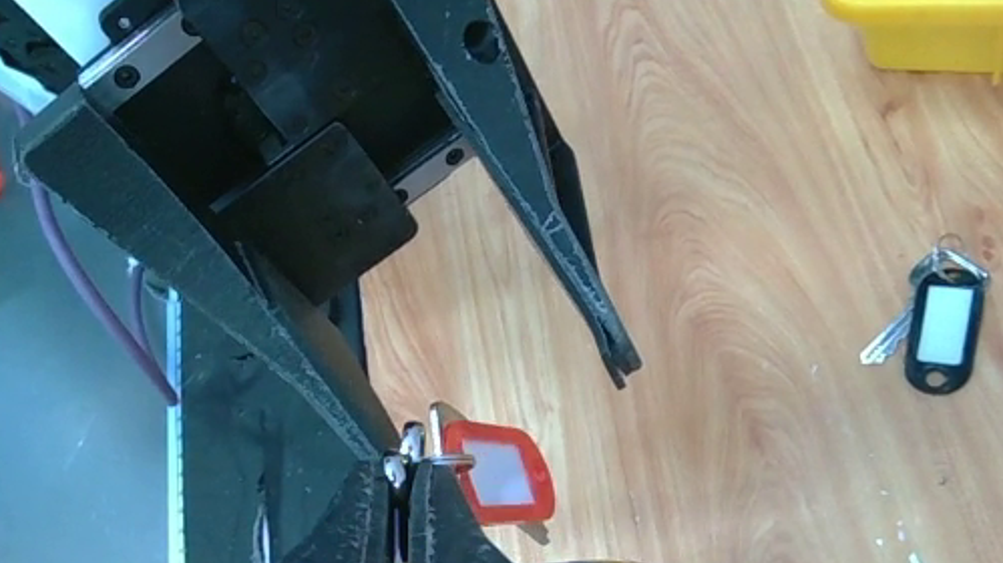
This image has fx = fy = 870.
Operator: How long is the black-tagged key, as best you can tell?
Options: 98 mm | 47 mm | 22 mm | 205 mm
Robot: 47 mm
